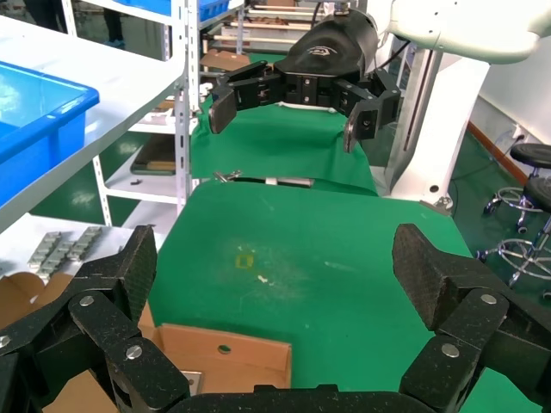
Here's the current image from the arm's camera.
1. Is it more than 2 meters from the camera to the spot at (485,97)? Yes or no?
Yes.
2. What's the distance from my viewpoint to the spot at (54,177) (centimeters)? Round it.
~37 centimeters.
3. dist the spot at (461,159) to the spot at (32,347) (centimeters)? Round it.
~354 centimeters.
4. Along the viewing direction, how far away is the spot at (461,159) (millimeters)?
~3215 millimeters.
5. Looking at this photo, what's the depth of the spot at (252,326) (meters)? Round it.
~0.57 meters.
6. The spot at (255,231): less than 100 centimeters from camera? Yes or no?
Yes.
